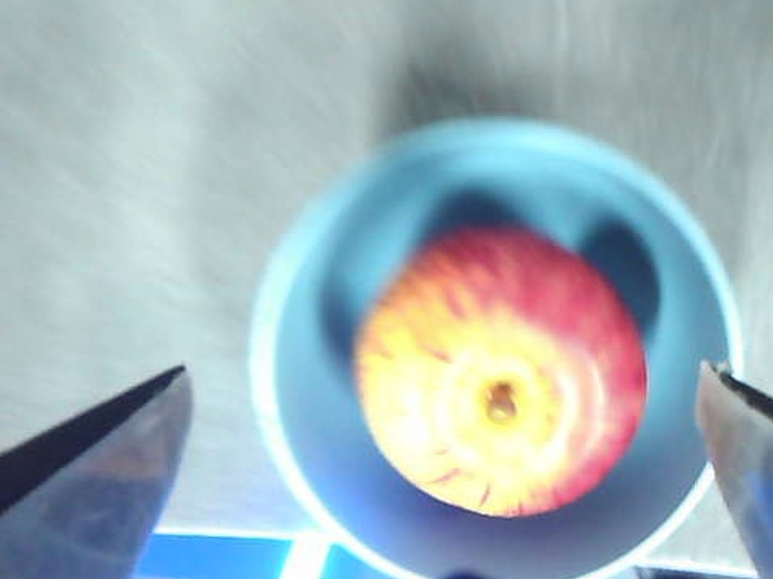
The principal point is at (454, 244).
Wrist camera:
> Estimate the position of the apple with respect to the gripper's fingertips: three numbers x, y, z in mm, camera axes x right, y down, z forward.
(12, 5, 46)
